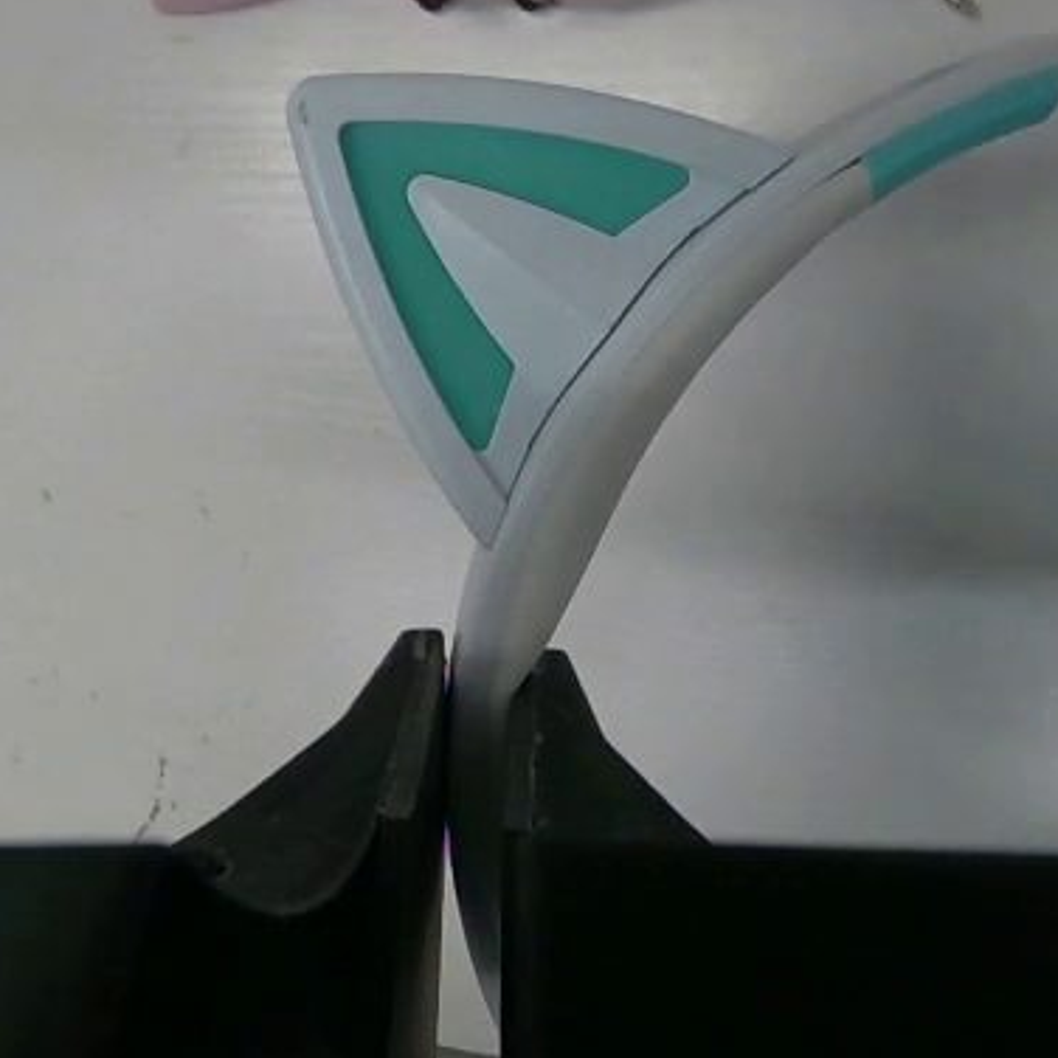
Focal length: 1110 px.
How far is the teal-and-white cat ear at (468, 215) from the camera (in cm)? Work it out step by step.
True size ~ 4.0 cm
Edge pixels: (304, 86), (611, 327)
Size in pixels = sqrt((611 - 304)**2 + (327 - 86)**2) = 390 px
Distance from the camera = focal length * true size / size in pixels = 1110 * 4.0 / 390 = 11.4 cm
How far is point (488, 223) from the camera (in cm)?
11.3
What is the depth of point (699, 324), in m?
0.116
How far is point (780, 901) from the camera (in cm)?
3.4
